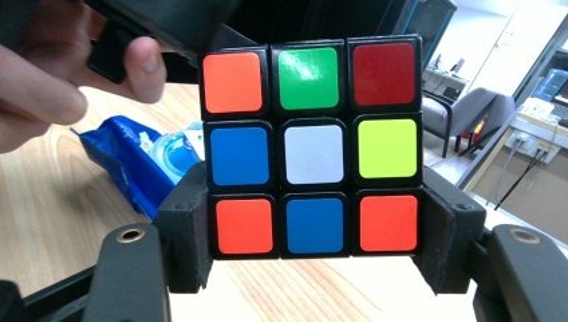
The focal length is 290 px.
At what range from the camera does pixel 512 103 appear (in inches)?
120.99

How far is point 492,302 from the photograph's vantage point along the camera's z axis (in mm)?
63

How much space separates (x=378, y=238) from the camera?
7.8 centimetres

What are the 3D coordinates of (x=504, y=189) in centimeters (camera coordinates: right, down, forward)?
(102.3, 13.4, 133.4)

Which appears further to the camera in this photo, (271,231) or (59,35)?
(59,35)

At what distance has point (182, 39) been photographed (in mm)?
70

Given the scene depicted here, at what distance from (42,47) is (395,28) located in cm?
144.1

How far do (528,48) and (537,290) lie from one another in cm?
487.1

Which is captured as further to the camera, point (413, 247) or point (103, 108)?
point (103, 108)

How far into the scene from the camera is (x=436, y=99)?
10.092 feet

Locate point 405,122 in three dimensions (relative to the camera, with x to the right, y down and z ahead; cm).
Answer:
(3.1, -1.0, 7.3)

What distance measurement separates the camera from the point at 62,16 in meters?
0.135

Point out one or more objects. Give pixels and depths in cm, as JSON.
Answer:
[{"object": "cube", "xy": [315, 142], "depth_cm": 7.5}]

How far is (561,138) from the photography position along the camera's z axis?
3.878ft

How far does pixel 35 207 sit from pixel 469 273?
252mm

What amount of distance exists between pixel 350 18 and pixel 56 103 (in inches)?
56.04

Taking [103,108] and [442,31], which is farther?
[442,31]

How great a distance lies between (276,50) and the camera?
7.1cm
